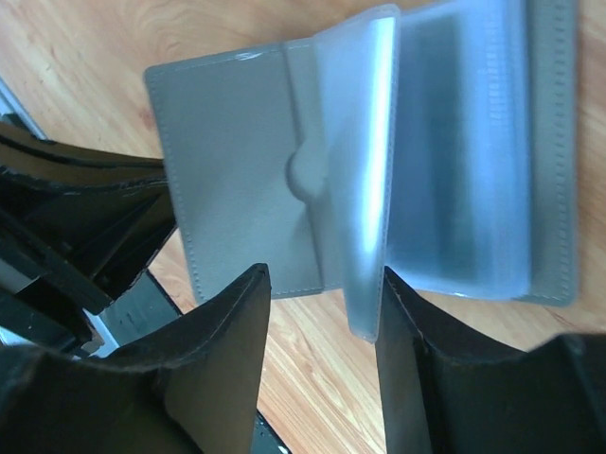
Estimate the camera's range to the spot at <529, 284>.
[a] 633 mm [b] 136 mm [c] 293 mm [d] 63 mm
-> b
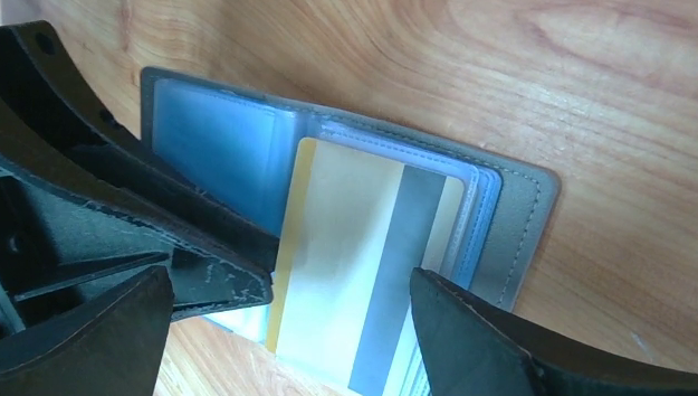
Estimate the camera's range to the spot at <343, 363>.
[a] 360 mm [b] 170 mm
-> b
